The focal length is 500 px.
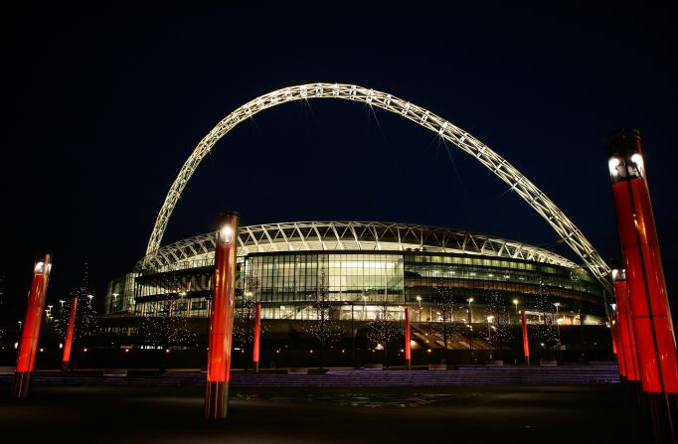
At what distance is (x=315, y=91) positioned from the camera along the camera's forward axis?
171 ft

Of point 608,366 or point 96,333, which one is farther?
point 96,333

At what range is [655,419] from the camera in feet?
30.8

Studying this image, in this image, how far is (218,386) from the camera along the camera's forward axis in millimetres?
15445

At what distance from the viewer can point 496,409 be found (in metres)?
19.0

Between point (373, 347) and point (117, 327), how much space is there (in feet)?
132

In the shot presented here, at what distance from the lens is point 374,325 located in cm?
7350

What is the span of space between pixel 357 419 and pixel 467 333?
2595 inches

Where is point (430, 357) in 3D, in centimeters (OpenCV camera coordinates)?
(1078, 1585, 5844)

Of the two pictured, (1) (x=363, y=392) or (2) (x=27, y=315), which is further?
(1) (x=363, y=392)

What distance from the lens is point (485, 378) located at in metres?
37.4

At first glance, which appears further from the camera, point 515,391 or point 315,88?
point 315,88

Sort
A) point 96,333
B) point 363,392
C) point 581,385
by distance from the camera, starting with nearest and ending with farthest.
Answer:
point 363,392 < point 581,385 < point 96,333

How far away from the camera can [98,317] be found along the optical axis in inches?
3046

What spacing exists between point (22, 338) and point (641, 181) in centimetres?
2500

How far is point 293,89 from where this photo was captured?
2076 inches

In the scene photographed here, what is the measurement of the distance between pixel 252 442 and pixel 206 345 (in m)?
57.6

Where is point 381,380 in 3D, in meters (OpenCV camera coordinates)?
(3.08, 11.59, 36.31)

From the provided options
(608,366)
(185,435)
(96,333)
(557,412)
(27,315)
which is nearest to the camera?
(185,435)

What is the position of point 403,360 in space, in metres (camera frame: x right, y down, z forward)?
(7.48, 16.11, 58.12)

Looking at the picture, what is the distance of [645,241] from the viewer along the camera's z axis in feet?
33.0

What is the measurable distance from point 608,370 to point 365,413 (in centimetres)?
3194

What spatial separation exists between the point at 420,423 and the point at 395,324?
59220mm
